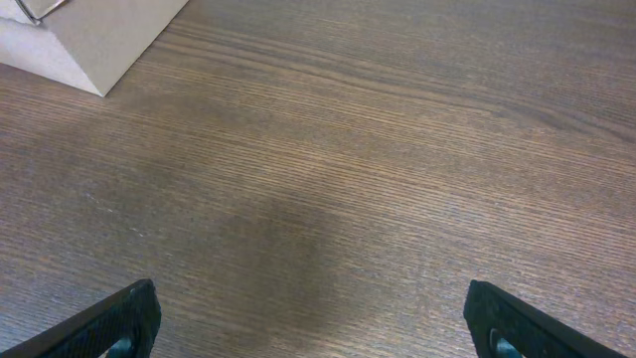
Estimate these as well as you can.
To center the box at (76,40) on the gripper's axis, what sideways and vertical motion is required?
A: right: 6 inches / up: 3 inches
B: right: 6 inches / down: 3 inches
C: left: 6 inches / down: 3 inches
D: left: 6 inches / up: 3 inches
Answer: D
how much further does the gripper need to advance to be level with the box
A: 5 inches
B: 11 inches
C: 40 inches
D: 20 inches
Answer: A
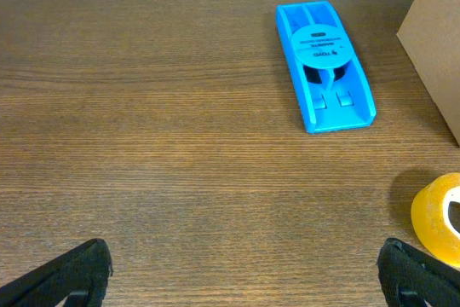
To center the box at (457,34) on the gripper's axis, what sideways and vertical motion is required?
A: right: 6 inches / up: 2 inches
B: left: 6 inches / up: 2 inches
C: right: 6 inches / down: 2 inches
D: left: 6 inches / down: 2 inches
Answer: A
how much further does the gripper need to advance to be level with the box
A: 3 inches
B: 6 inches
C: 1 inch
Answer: B
